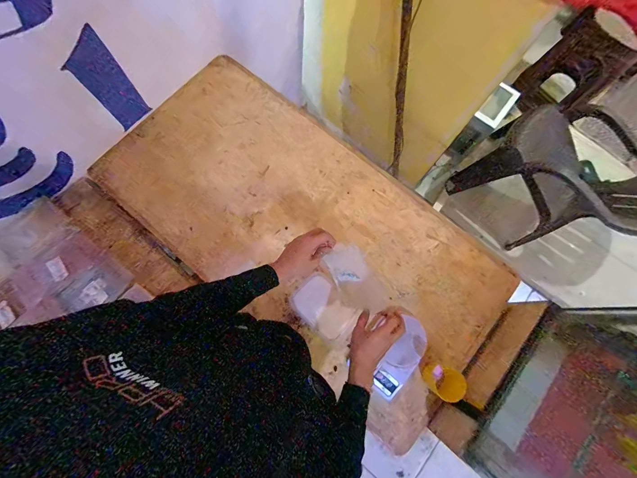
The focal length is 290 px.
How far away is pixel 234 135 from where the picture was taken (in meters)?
0.912

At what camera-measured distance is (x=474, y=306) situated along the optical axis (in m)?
0.806

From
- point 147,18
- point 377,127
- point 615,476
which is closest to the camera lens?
point 615,476

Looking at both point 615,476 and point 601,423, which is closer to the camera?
point 615,476

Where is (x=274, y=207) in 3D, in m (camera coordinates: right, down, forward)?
(-0.127, -0.090, 0.840)

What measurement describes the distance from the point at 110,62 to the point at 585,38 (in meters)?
2.032

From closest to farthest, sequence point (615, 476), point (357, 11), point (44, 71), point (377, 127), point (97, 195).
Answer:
point (615, 476)
point (44, 71)
point (97, 195)
point (357, 11)
point (377, 127)

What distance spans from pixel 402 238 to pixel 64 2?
885mm

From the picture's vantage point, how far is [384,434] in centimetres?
70.9

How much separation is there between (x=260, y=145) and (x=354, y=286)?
20.17 inches

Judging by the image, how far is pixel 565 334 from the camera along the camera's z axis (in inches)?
23.88

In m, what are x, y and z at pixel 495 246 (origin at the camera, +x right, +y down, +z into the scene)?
(0.919, 0.041, 1.512)

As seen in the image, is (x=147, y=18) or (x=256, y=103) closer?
(x=147, y=18)

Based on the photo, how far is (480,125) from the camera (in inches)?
58.96

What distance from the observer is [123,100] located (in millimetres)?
810

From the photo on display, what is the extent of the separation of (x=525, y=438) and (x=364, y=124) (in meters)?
1.274

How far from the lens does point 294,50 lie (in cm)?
118.6

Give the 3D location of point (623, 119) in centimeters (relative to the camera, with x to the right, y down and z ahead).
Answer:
(184.8, -72.5, 176.4)

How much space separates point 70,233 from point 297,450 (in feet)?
2.618

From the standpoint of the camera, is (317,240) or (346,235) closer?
(317,240)

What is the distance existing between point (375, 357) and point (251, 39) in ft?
3.526

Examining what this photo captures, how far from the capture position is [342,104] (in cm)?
137.4

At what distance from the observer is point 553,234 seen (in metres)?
1.531
